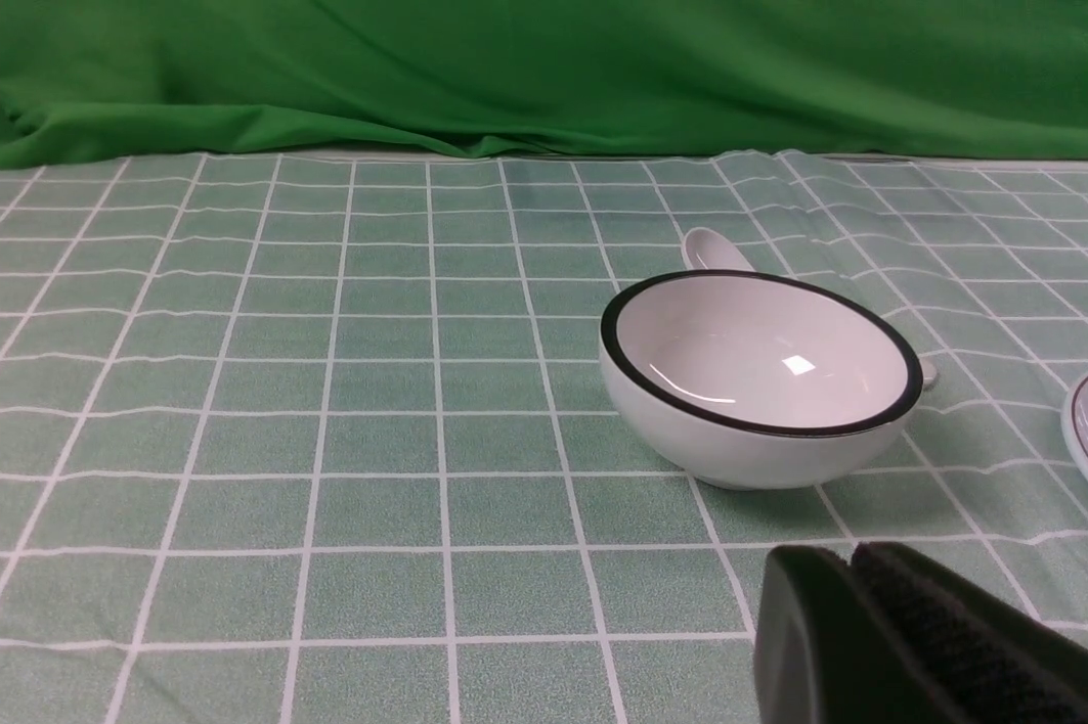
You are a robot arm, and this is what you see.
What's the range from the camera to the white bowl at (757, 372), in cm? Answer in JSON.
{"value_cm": 36.8}
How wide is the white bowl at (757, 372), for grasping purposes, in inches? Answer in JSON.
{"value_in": 4.4}
